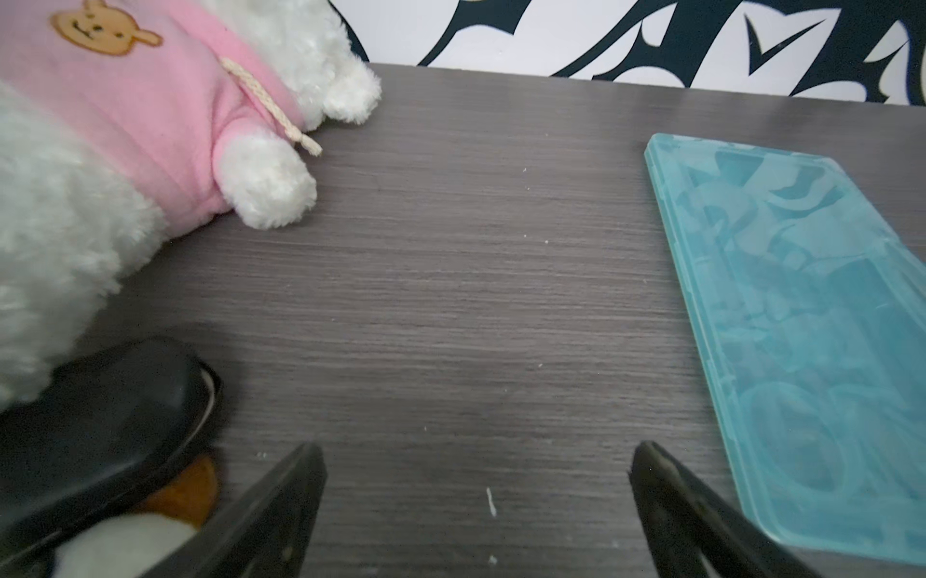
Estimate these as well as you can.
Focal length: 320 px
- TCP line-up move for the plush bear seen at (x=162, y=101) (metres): 0.160 to the left; 0.090 up
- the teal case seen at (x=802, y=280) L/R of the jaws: right
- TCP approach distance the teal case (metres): 0.126
